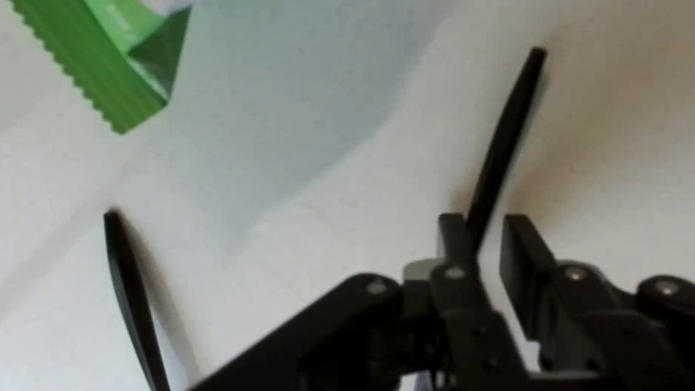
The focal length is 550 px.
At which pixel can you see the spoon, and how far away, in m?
(508, 139), 0.150 m

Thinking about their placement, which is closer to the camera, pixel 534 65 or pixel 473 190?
pixel 534 65

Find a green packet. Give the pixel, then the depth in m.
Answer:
(120, 5), 0.113 m

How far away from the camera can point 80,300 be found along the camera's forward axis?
202mm

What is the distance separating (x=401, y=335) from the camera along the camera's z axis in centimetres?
12.0

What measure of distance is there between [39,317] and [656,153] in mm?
218

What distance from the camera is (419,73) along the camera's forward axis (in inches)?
5.81

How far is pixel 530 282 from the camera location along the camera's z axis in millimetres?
137

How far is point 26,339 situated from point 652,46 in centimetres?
23.4

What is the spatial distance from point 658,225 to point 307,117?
0.370 feet

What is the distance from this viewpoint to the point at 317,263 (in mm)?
183

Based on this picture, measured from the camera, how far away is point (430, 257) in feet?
0.581

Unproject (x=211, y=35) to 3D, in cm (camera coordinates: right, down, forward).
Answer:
(-3.6, -4.3, 14.8)

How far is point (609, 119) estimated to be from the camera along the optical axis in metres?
0.148

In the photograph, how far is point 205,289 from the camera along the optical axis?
19.3cm

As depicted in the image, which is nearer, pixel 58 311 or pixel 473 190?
pixel 473 190

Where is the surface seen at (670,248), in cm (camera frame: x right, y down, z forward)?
(10.3, 1.7, 16.7)

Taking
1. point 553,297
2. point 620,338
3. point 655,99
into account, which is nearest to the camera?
point 620,338

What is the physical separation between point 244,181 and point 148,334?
7.0cm
